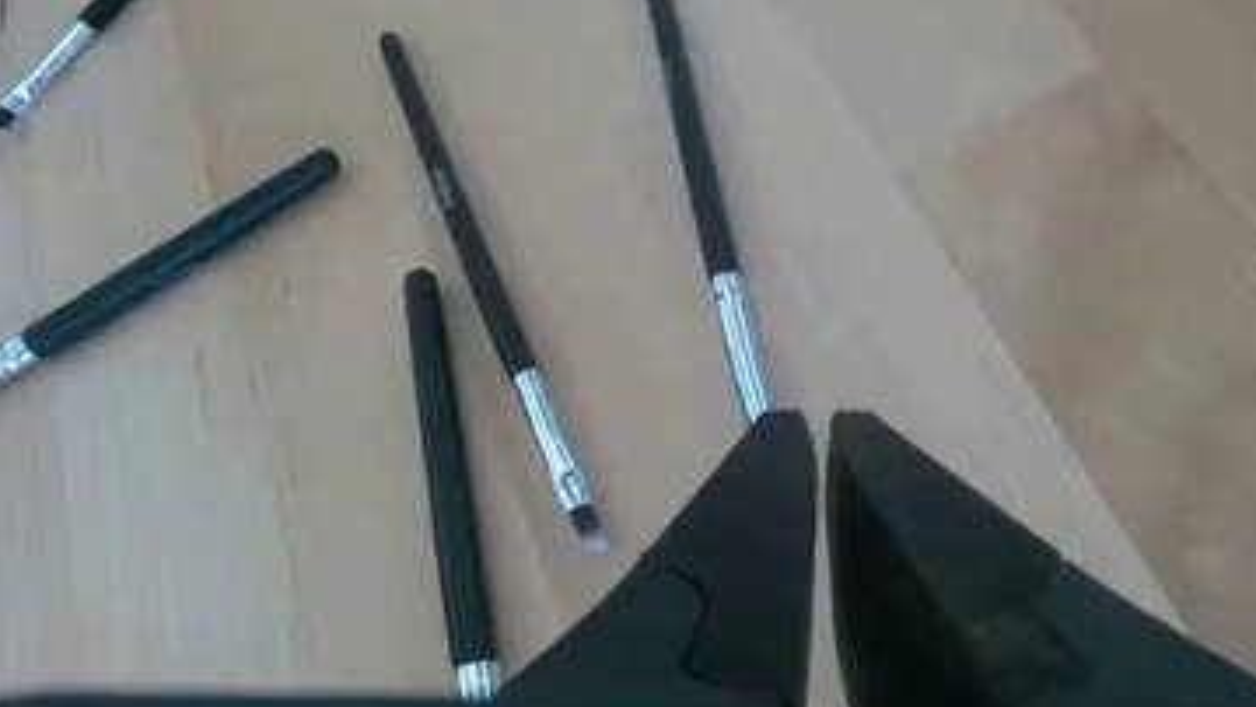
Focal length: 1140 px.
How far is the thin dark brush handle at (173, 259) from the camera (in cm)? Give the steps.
True size ~ 8.3 cm
Edges: (31, 348), (337, 157)
Apparent size = sqrt((337 - 31)**2 + (348 - 157)**2) = 361 px
Distance = focal length * true size / apparent size = 1140 * 8.3 / 361 = 26.2 cm
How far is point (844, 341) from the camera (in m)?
0.212
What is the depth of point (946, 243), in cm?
21.6
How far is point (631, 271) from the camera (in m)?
0.232
